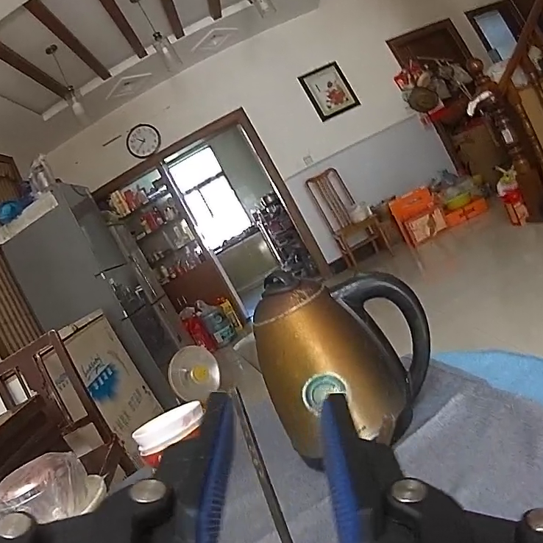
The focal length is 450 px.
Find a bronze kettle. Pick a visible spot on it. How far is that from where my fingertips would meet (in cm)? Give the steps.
Where the fingertips would meet: pixel (274, 410), depth ≈ 12.9 cm
Bronze kettle: pixel (319, 345), depth ≈ 48.1 cm
Forward = object depth − fingertip depth = 48.1 − 12.9 = 35.2 cm
Right of the fingertips ≈ 5.2 cm
Down from the fingertips ≈ 2.8 cm
Total distance = √(forward² + right² + down²) = √(35.2² + 5.2² + 2.8²) = 35.7 cm
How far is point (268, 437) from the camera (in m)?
0.668
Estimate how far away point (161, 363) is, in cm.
305.8
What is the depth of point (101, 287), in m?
2.876
